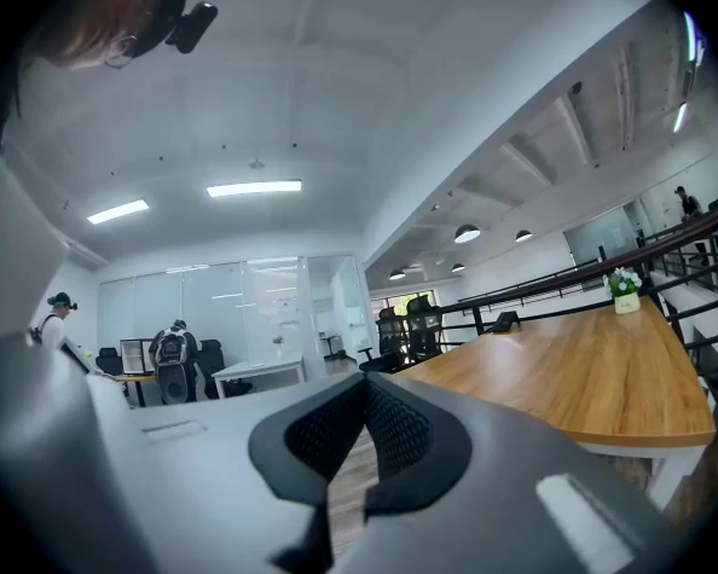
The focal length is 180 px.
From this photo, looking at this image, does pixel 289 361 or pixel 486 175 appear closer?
pixel 289 361

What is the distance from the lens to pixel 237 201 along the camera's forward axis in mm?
3112

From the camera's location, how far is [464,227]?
11.176 ft

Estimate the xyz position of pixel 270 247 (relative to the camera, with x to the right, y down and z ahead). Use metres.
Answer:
(-1.809, -0.804, 3.495)

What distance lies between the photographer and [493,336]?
41.35 inches

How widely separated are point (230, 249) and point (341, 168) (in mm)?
2727

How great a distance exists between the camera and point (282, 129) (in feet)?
7.287

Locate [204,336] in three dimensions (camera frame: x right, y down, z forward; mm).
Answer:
(-2844, 921, 2784)

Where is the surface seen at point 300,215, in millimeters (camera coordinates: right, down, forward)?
(-1307, -1577, 3826)

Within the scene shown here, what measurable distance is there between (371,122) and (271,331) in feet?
13.113

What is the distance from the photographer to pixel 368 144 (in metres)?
2.782

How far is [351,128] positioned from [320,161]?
2.653 ft

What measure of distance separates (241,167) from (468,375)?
4.081 metres

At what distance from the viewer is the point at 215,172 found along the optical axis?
250.7cm

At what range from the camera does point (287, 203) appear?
360.3 cm

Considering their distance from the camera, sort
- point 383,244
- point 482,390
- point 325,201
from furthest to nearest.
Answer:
point 325,201, point 383,244, point 482,390

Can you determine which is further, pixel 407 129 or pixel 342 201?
pixel 342 201

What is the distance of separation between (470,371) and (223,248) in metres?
4.258

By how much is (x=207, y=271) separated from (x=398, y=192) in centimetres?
376.1

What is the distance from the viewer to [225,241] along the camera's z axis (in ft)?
10.672

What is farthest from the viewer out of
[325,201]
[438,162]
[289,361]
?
[325,201]

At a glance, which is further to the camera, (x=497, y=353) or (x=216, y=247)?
(x=216, y=247)

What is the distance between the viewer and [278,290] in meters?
3.350
